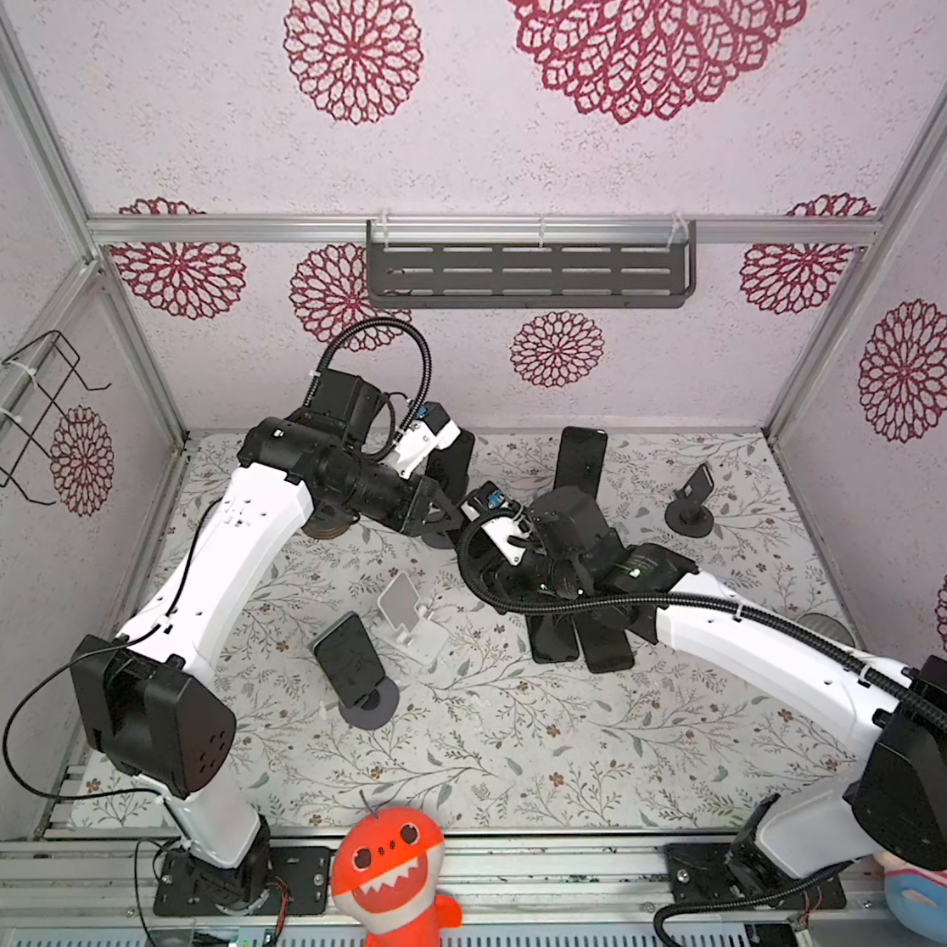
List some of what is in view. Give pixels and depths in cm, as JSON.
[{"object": "middle centre phone", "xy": [599, 619], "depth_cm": 60.0}, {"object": "black stand", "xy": [689, 515], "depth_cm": 107.5}, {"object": "grey round stand front", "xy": [381, 701], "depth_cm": 90.0}, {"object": "front left phone", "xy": [347, 656], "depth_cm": 102.3}, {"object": "red shark plush toy", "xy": [387, 864], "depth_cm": 68.7}, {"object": "white phone stand", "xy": [417, 630], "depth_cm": 94.5}]
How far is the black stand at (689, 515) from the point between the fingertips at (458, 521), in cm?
51.1
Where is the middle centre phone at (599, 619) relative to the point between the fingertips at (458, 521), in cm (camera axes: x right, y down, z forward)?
13.2, 8.7, -15.4
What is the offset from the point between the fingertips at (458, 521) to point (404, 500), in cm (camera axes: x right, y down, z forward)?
-5.9, -2.6, -8.1
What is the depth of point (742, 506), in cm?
113.2
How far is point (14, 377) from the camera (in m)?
0.787
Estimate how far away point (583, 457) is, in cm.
99.9
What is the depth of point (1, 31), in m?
0.750
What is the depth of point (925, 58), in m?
0.798
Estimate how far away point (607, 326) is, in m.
1.113
